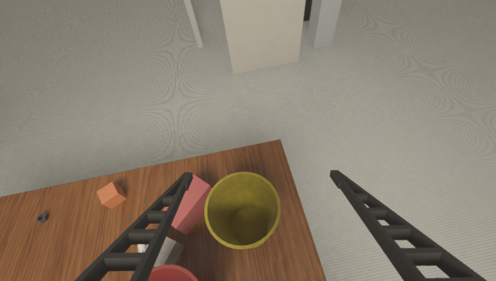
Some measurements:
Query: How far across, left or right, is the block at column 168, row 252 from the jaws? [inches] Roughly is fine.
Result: 4 to the left
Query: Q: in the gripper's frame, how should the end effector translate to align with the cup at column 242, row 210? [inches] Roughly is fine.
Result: 1 to the left / 5 down
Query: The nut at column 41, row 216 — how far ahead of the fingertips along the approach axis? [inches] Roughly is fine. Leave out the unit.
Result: 6
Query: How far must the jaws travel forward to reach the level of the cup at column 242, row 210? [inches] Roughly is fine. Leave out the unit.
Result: 5
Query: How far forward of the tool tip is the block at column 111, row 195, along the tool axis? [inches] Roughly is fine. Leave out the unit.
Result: 6
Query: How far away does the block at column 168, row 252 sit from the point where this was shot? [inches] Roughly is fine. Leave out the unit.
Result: 10
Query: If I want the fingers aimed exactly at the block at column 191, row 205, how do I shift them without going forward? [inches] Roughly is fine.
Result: 3 to the left / 4 down
